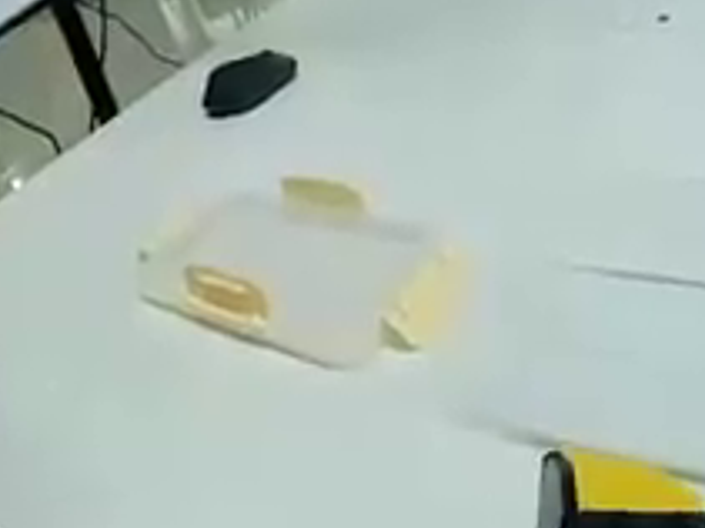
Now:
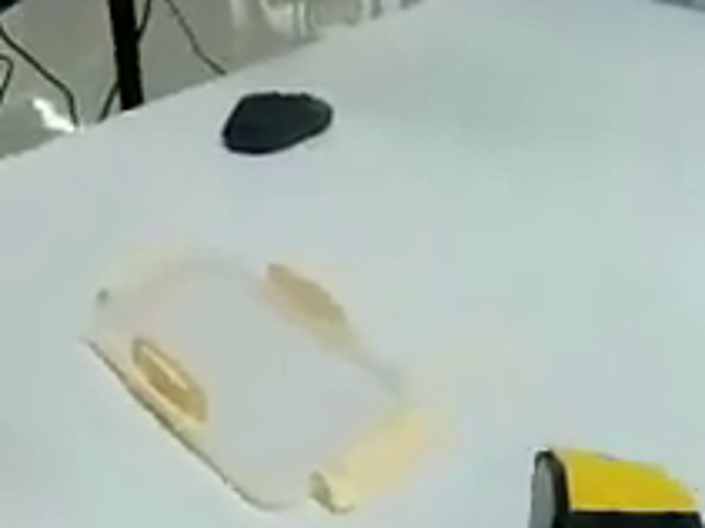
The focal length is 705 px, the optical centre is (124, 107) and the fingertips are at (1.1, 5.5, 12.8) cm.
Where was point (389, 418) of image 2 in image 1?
[428, 262]
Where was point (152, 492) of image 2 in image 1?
[241, 389]
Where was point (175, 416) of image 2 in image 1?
[239, 322]
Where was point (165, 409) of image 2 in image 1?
[229, 321]
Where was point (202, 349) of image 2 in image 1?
[245, 267]
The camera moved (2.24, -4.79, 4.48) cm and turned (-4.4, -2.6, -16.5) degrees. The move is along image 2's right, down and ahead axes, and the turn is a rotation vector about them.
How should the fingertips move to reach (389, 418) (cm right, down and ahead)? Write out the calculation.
Match in image 1: (428, 262)
Lens distortion: too large to triangulate
Depth ≈ 30.6 cm
Right of the camera ≈ 13.1 cm
Down from the camera ≈ 15.3 cm
Offset = (right, down, depth) - fingertips = (13.1, 15.3, 30.6) - (1.1, 5.5, 12.8) = (12.0, 9.8, 17.8) cm
Would the fingertips close on that exact spot? no
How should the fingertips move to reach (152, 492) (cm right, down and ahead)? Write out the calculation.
Match in image 1: (241, 389)
Lens distortion: too large to triangulate
Depth ≈ 28.8 cm
Right of the camera ≈ 1.3 cm
Down from the camera ≈ 17.6 cm
Offset = (right, down, depth) - fingertips = (1.3, 17.6, 28.8) - (1.1, 5.5, 12.8) = (0.2, 12.1, 16.0) cm
Would the fingertips close on that exact spot? no
